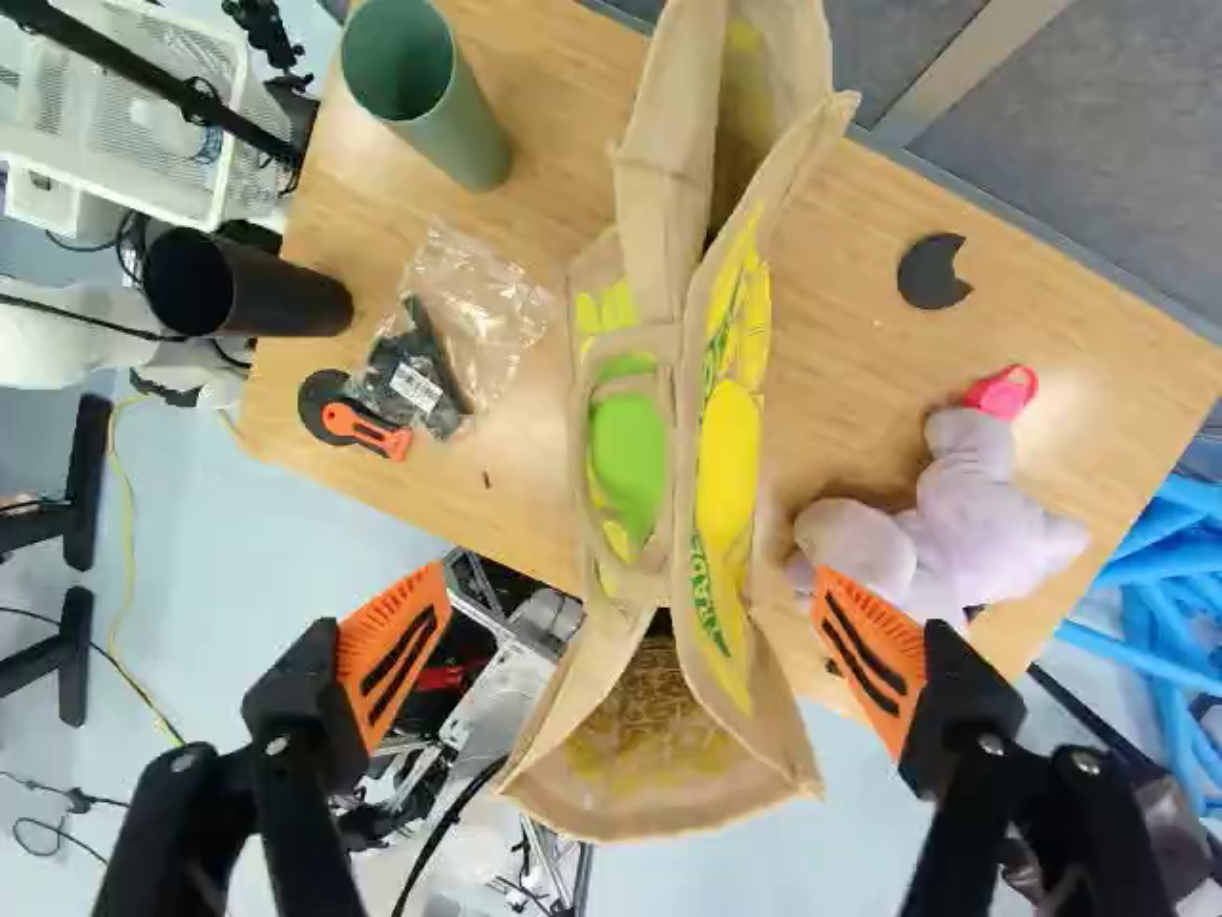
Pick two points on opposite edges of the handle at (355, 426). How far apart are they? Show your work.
Physical size ≈ 10.4 cm
Opposite edges: (323, 413), (407, 448)
Apparent size = √((407 - 323)² + (448 - 413)²) = 91 px
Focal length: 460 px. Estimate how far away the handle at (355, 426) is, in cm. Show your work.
Depth = focal length × physical size / apparent size = 460 × 10.4 / 91 = 52.6 cm
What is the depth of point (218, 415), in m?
1.293
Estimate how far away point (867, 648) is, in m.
0.139
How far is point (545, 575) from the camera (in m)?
0.594
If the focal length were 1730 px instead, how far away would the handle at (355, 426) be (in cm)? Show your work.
Depth = focal length × physical size / apparent size = 1730 × 10.4 / 91 = 197.7 cm
